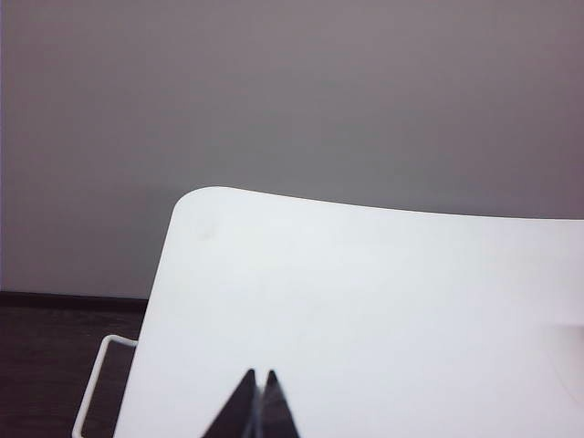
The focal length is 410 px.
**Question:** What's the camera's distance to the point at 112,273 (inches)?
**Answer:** approximately 41.1 in

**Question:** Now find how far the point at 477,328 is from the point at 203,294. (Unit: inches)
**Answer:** approximately 9.7 in

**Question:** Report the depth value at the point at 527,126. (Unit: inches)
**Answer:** approximately 31.9 in

